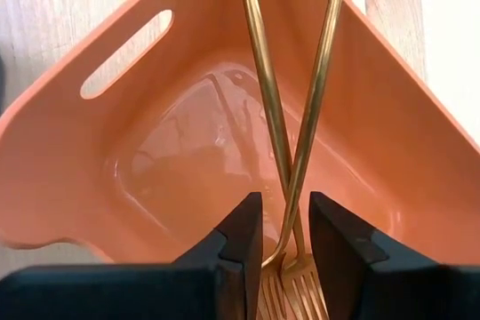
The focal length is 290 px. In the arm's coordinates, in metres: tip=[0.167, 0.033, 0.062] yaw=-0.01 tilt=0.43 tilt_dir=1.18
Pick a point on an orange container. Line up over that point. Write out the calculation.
Orange container: pixel (156, 179)
Going straight down, the gripper lands at: (257, 194)
Gap right in the picture ≈ -0.061 m
Gap up in the picture ≈ 0.009 m
Picture right, in the arm's axes = (cos(yaw), sin(yaw)) = (cos(-0.01), sin(-0.01)) = (1.000, -0.010)
Picture up, in the arm's axes = (-sin(yaw), cos(yaw)) = (0.010, 1.000)
Move = gap right × picture right + gap up × picture up = -0.061 × (1.000, -0.010) + 0.009 × (0.010, 1.000) = (-0.061, 0.010) m
Target = tip + move = (0.167, 0.033) + (-0.061, 0.010) = (0.106, 0.043) m
Length of the move = √((-0.061)² + 0.010²) = 0.062 m
Lined up before the move (within 0.02 m)? 0.062 ≥ 0.02, so no
